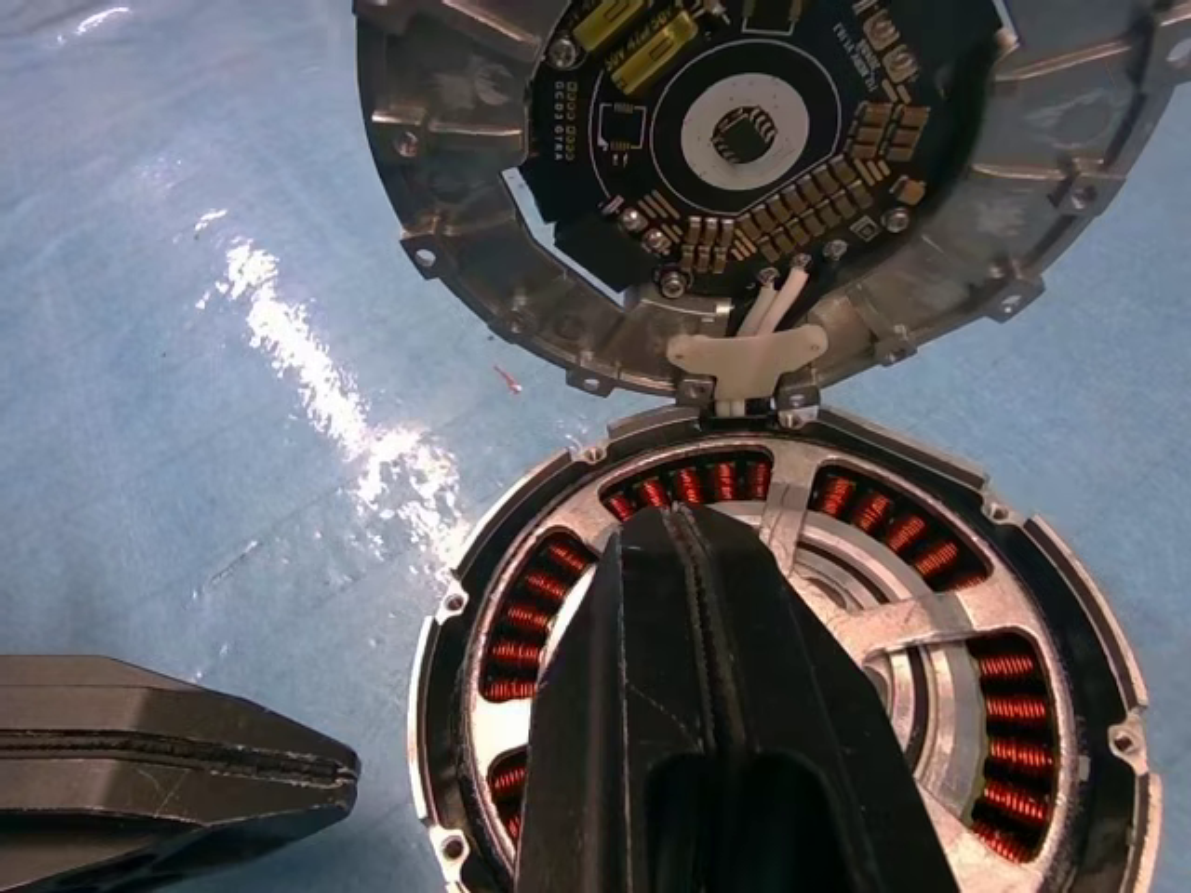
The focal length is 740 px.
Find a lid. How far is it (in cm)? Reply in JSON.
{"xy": [853, 181], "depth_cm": 9.9}
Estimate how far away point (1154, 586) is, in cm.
13.6
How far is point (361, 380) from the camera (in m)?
0.20
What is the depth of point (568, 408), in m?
0.18
